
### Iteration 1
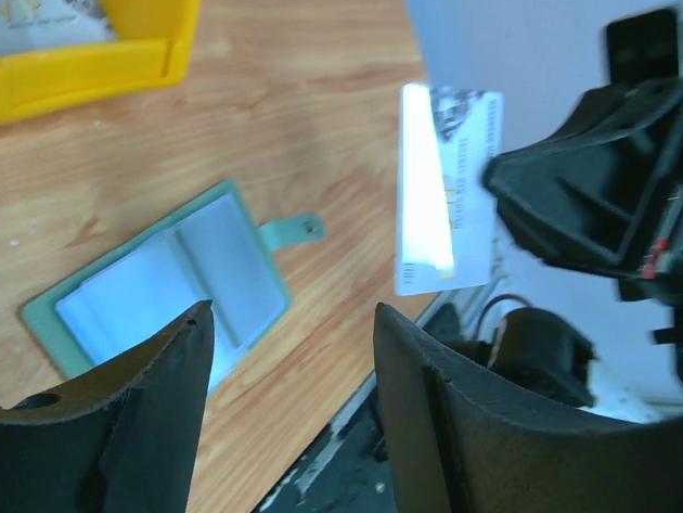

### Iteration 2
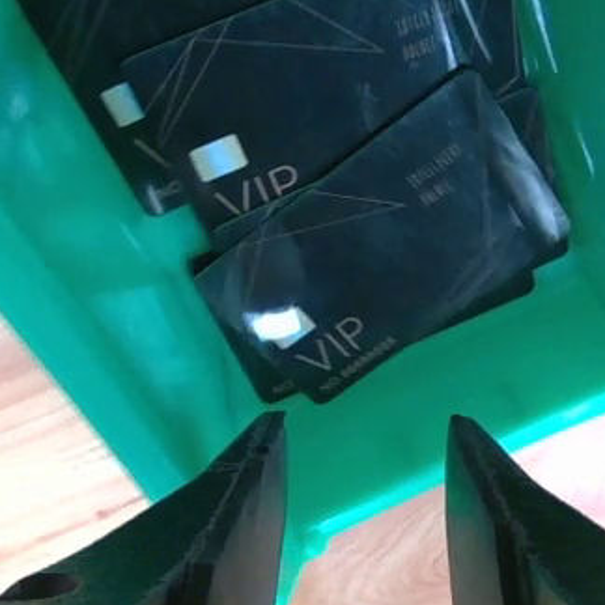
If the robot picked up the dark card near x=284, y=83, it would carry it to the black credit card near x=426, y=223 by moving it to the right in the frame.
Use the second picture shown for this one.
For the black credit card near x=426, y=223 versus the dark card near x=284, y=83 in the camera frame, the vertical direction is down.
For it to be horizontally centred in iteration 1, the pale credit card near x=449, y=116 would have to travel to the left.
